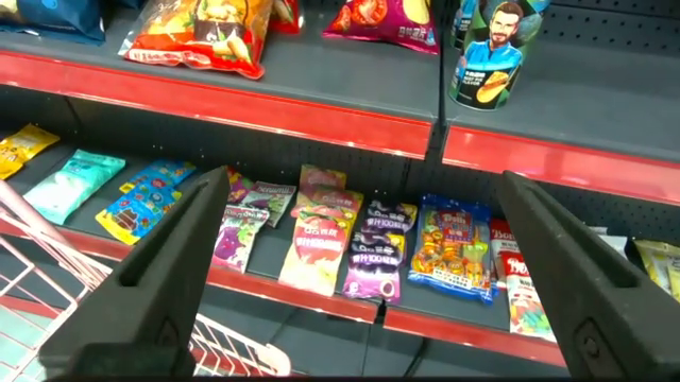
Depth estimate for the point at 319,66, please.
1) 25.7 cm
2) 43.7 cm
2) 43.7 cm
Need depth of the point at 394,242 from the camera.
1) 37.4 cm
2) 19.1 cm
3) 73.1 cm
3) 73.1 cm
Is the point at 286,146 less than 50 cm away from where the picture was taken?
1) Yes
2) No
2) No
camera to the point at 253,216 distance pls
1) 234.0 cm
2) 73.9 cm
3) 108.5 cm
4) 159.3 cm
2) 73.9 cm
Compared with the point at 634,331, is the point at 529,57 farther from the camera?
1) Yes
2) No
1) Yes
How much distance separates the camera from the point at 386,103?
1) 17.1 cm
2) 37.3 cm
2) 37.3 cm
